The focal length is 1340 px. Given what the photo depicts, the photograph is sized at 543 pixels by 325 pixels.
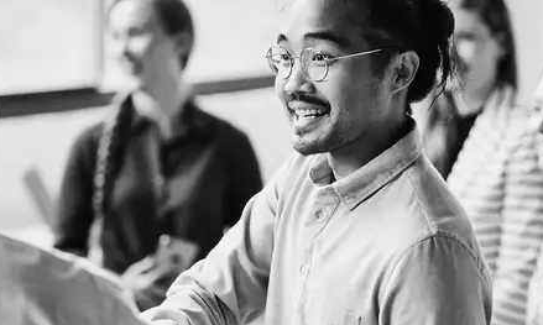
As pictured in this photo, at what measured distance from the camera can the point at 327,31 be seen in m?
1.63

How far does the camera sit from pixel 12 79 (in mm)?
3779

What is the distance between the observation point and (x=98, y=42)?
13.1 ft

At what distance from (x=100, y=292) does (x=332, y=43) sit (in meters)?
0.53

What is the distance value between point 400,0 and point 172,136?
140 centimetres

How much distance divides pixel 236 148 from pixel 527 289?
715mm

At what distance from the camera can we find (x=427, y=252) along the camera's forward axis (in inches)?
59.8

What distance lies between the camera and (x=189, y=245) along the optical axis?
2933 millimetres

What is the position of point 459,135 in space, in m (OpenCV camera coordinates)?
(0.43, -0.06, 3.05)

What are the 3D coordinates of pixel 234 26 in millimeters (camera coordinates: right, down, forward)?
(-127, -467, 4606)

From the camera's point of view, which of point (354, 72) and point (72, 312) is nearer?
point (72, 312)

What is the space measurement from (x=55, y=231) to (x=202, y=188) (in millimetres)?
360

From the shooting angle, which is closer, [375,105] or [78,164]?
[375,105]

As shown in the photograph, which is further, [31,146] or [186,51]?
[31,146]

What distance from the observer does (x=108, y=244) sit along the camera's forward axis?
9.83 ft

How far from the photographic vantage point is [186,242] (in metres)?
2.94

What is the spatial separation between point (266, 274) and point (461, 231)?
0.35 metres

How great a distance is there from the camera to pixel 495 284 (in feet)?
9.15

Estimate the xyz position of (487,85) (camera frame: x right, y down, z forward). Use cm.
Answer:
(50, -18, 310)

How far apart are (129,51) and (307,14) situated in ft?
4.91

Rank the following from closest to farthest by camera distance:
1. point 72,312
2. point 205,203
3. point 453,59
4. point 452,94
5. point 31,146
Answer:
point 72,312, point 453,59, point 452,94, point 205,203, point 31,146

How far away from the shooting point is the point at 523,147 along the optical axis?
2834 mm

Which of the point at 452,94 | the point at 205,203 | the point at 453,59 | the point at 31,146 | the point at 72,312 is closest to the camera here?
the point at 72,312
